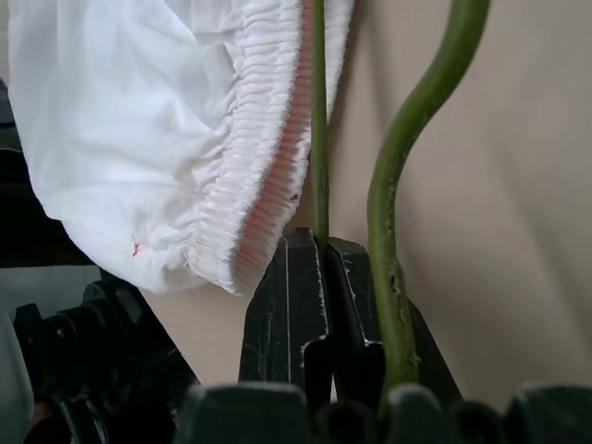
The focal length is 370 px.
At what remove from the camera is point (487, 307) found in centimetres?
10.1

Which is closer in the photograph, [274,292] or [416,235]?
[274,292]

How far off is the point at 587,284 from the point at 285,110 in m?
0.093

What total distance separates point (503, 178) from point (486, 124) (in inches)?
0.61

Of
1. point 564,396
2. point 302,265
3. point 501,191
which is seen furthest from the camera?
point 501,191

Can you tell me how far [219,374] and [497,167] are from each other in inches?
5.83

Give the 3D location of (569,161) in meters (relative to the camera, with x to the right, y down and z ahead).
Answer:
(0.069, -0.015, 0.089)

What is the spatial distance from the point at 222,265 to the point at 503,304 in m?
0.082

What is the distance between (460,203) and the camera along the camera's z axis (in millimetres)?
103

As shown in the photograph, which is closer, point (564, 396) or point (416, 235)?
point (564, 396)

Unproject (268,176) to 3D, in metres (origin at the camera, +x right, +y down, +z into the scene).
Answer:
(-0.007, -0.014, 0.115)

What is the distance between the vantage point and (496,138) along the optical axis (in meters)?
0.098

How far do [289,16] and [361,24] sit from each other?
22 millimetres

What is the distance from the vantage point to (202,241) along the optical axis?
0.400ft

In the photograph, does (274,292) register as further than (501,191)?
No

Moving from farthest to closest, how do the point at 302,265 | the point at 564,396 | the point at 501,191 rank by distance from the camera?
the point at 501,191
the point at 302,265
the point at 564,396

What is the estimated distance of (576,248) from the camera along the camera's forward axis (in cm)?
8.9

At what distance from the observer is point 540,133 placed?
92 millimetres

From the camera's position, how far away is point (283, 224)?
0.118 meters

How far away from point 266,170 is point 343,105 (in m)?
0.032

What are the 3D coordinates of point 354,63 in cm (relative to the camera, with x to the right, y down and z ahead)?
(2.0, -5.0, 11.3)

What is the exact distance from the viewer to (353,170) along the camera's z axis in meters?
0.117

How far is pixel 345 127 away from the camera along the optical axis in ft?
0.384
